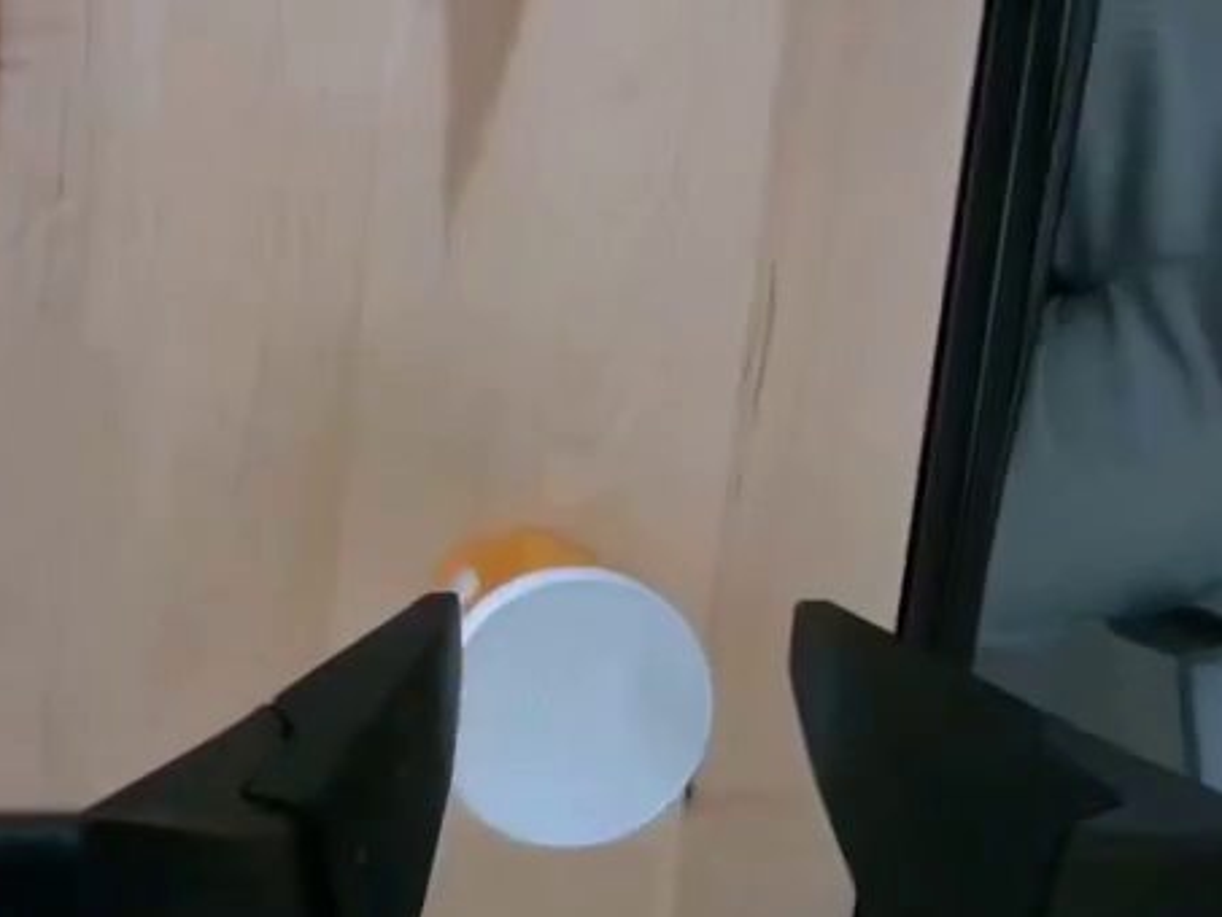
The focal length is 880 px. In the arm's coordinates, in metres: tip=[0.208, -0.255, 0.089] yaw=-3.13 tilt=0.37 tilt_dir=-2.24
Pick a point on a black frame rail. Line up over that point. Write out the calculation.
Black frame rail: pixel (958, 322)
Going straight down, the gripper lands at: (580, 603)
Gap right in the image ~ 0.113 m
Gap up in the image ~ 0.055 m
Image right, in the arm's axes = (cos(yaw), sin(yaw)) = (cos(-3.13), sin(-3.13)) = (-1.000, -0.012)
Image up, in the arm's axes = (-sin(yaw), cos(yaw)) = (0.012, -1.000)
Move = gap right * image right + gap up * image up = 0.113 * (-1.000, -0.012) + 0.055 * (0.012, -1.000) = (-0.112, -0.056) m
Target = tip + move = (0.208, -0.255) + (-0.112, -0.056) = (0.096, -0.311) m
Length of the move = sqrt((-0.112)**2 + (-0.056)**2) = 0.125 m
Lined up to begin with (within 0.02 m)? 0.125 >= 0.02, so no
